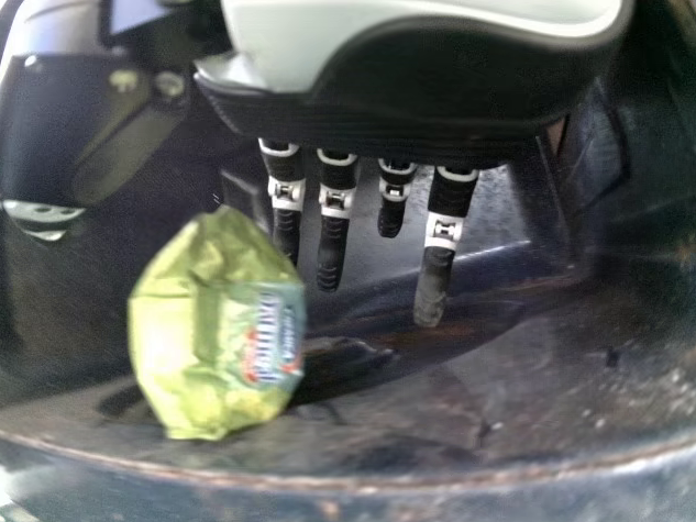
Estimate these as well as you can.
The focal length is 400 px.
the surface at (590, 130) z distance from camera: 116 millimeters.
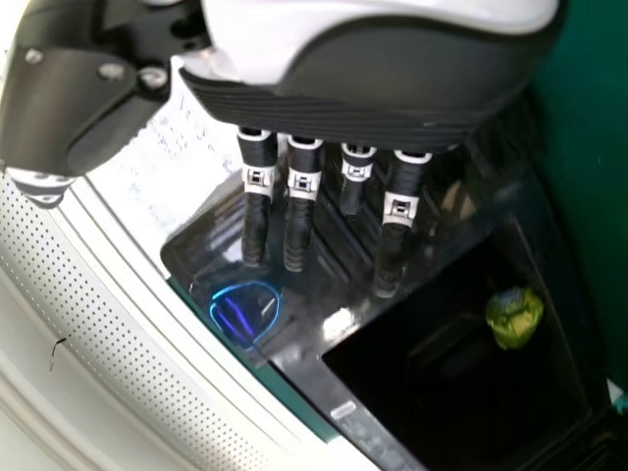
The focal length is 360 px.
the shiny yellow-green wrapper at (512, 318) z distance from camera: 304 millimeters.
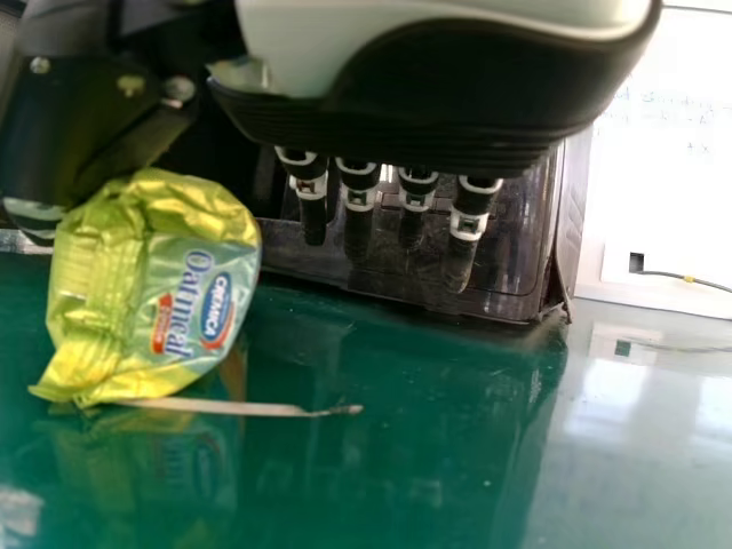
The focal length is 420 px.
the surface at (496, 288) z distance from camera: 195 millimeters.
